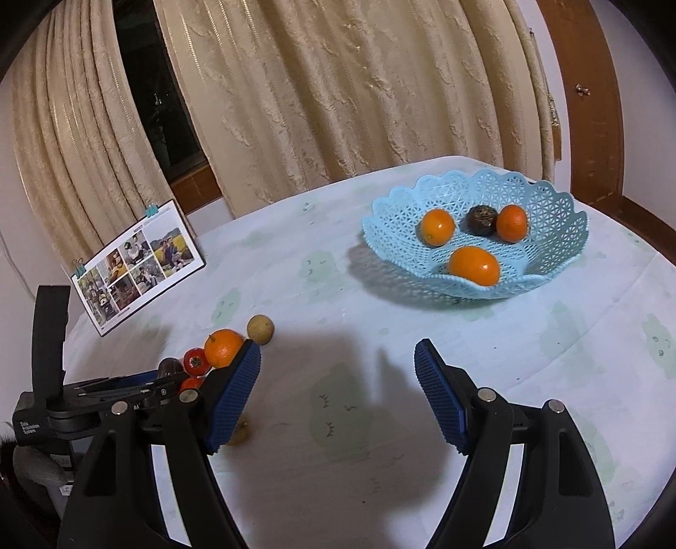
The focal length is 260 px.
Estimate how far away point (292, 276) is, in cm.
30.7
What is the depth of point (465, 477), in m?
0.040
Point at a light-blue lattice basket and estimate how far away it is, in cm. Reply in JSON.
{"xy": [554, 241], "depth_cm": 17.6}
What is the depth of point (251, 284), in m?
0.322
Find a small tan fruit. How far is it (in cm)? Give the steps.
Pixel: (259, 328)
Edge pixels: (248, 321), (272, 336)
Size in pixels = √((272 − 248)² + (336 − 321)²) = 28 px
Actual size ≈ 2.6 cm
Distance from the camera = focal length × actual size / size in pixels = 260 × 2.6 / 28 = 24.1 cm
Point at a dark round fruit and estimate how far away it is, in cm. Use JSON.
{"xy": [480, 218], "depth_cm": 24.0}
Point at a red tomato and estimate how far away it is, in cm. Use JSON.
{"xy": [195, 365], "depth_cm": 20.3}
